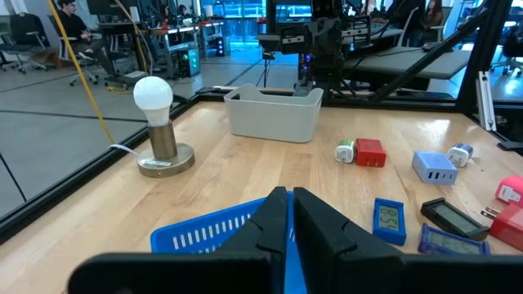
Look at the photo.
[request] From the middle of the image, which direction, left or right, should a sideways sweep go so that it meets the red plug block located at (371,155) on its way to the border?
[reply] right
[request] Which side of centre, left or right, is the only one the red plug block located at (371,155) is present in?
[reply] right
